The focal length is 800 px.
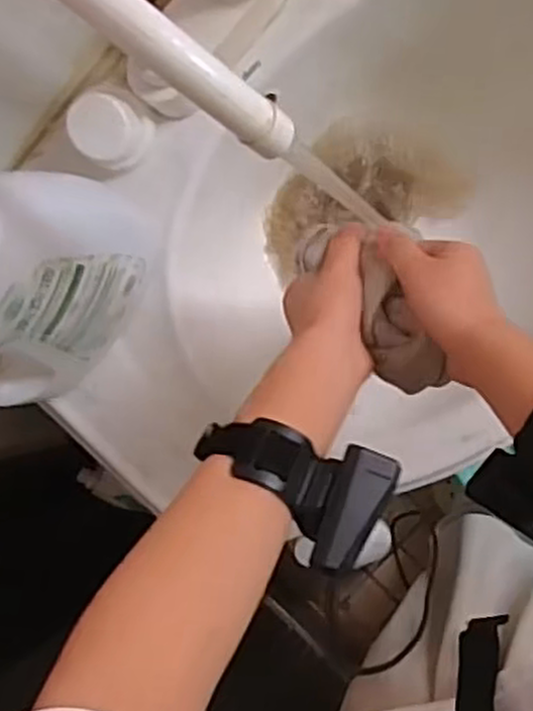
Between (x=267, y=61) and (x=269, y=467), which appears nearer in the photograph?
(x=269, y=467)

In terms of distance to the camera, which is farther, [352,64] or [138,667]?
[352,64]

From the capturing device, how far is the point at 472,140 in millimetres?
673

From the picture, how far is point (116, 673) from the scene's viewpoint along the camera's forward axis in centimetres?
34.1

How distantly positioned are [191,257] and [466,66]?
0.27 meters

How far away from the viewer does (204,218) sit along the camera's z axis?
67.0cm

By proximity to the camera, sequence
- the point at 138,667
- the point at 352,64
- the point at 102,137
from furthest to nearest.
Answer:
the point at 352,64
the point at 102,137
the point at 138,667

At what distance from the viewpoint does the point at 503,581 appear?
79.2 cm

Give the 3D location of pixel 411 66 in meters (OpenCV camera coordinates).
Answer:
(0.124, -0.239, 0.682)

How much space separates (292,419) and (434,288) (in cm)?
11.0

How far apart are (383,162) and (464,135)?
75 millimetres

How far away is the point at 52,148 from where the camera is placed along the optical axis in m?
0.66

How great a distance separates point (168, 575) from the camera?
368 millimetres

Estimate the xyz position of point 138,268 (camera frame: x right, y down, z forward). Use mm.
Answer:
(-89, -61, 614)

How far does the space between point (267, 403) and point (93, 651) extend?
0.15 metres

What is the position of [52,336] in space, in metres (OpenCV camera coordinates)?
(-0.136, -0.010, 0.554)

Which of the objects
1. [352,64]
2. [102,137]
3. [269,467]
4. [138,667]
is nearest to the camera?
[138,667]

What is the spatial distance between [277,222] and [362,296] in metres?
0.26

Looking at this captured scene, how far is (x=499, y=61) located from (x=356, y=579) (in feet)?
3.06

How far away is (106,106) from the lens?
0.61 meters

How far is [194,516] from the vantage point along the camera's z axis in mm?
387

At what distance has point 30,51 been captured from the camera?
0.66 m
